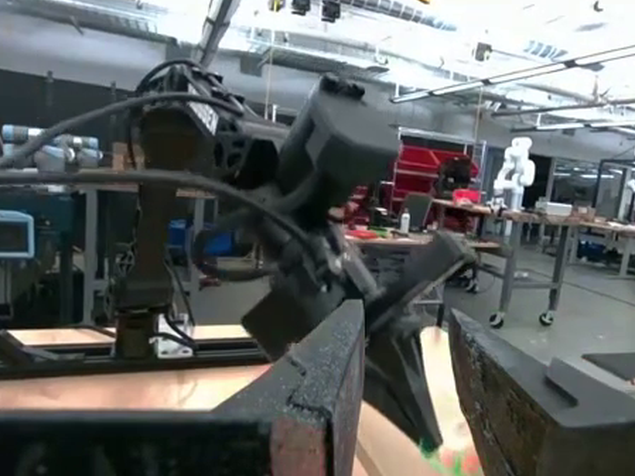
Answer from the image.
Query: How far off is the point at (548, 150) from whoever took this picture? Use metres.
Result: 5.475
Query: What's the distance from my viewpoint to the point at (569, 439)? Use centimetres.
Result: 5.1
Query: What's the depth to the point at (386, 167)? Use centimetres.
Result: 28.1
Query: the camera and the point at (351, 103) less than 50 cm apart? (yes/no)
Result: Yes.
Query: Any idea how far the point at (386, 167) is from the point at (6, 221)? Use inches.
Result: 99.0
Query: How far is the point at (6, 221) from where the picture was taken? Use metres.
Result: 2.287
